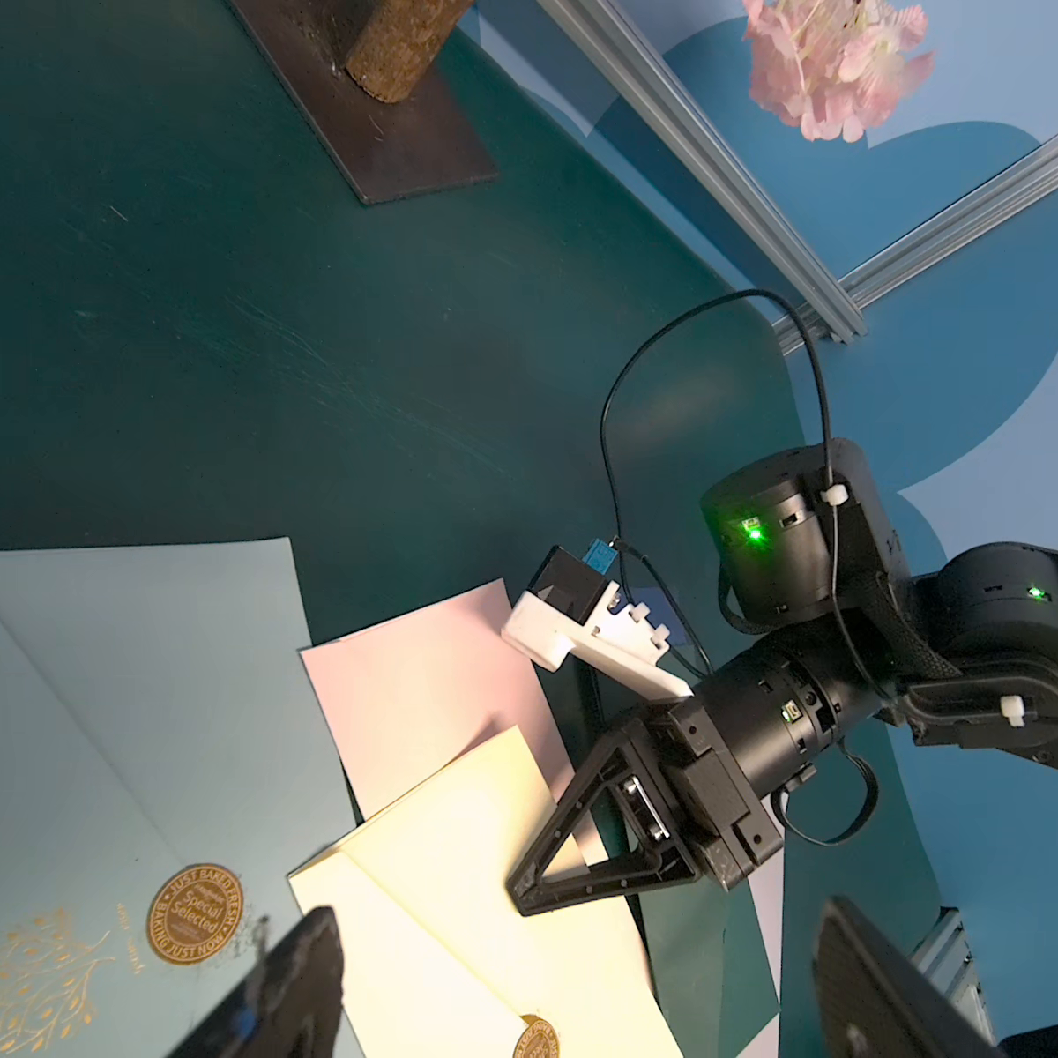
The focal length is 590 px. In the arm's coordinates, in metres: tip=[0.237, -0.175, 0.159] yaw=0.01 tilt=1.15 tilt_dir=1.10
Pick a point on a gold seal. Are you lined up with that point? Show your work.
Gold seal: at (196, 905)
Going straight down, the gripper lands at: (245, 906)
Error right in the image ≈ -0.014 m
Error up in the image ≈ 0.000 m
Image right, in the arm's axes = (cos(yaw), sin(yaw)) = (cos(0.01), sin(0.01)) = (1.000, 0.010)
Image up, in the arm's axes = (-sin(yaw), cos(yaw)) = (-0.010, 1.000)
Move = error right × image right + error up × image up = -0.014 × (1.000, 0.010) + 0.000 × (-0.010, 1.000) = (-0.014, 0.000) m
Target = tip + move = (0.237, -0.175) + (-0.014, 0.000) = (0.223, -0.175) m
Length of the move = √((-0.014)² + 0.000²) = 0.014 m
Lined up (within 0.02 m)? 0.014 < 0.02, so yes
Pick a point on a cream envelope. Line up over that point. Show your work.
Cream envelope: at (436, 850)
Going straight down, the gripper lands at: (245, 906)
Error right in the image ≈ 0.068 m
Error up in the image ≈ 0.018 m
Image right, in the arm's axes = (cos(yaw), sin(yaw)) = (cos(0.01), sin(0.01)) = (1.000, 0.010)
Image up, in the arm's axes = (-sin(yaw), cos(yaw)) = (-0.010, 1.000)
Move = error right × image right + error up × image up = 0.068 × (1.000, 0.010) + 0.018 × (-0.010, 1.000) = (0.068, 0.019) m
Target = tip + move = (0.237, -0.175) + (0.068, 0.019) = (0.305, -0.156) m
Length of the move = √(0.068² + 0.019²) = 0.071 m
Lined up already (within 0.02 m)? 0.071 ≥ 0.02, so no
